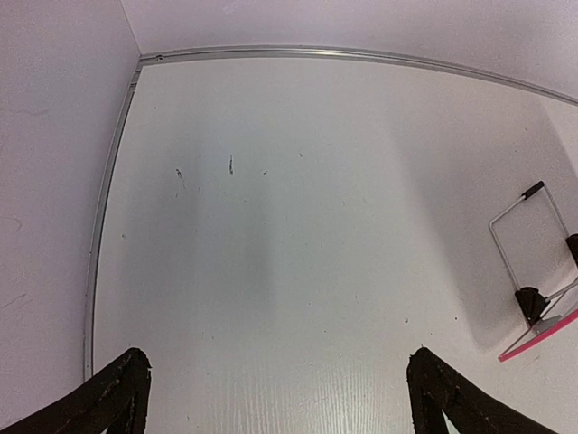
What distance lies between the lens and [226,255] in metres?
0.318

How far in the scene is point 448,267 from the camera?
1.039 feet

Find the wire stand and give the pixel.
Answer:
[515,240]

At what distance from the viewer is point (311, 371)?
0.911ft

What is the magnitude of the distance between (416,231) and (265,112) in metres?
0.238

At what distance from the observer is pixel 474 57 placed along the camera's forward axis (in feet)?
1.442

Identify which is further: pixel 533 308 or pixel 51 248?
pixel 533 308

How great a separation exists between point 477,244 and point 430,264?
7.6 cm

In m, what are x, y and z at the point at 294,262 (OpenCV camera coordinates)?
(0.014, 0.053, 0.317)

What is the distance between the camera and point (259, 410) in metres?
0.262

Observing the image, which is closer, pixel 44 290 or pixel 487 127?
pixel 44 290

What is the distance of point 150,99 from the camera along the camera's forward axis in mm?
392

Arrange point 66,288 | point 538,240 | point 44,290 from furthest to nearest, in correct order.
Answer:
point 538,240, point 66,288, point 44,290

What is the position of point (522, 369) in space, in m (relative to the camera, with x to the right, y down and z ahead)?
(0.304, 0.199, 0.269)

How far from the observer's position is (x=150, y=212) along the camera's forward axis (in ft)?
1.092

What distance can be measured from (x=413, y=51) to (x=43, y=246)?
597 millimetres

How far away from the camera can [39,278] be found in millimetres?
229

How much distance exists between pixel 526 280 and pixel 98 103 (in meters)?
0.606
